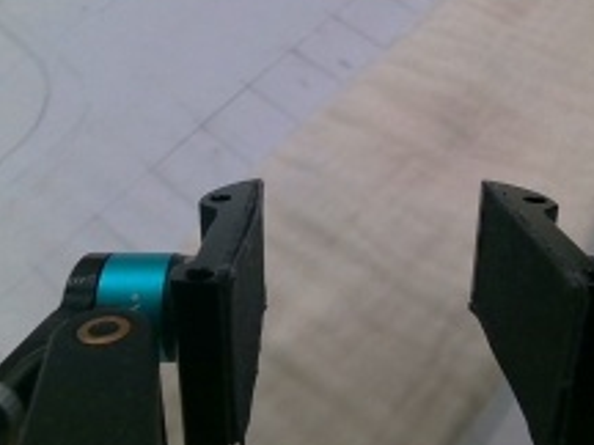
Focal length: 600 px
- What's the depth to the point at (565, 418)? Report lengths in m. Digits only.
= 0.07
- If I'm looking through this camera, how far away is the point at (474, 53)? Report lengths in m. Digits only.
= 0.19
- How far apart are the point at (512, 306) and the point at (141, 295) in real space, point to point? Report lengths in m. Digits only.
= 0.05
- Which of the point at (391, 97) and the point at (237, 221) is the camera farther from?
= point at (391, 97)
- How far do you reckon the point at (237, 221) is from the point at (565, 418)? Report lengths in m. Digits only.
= 0.05
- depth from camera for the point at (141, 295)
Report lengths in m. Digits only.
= 0.08
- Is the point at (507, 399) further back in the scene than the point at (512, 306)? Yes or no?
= yes
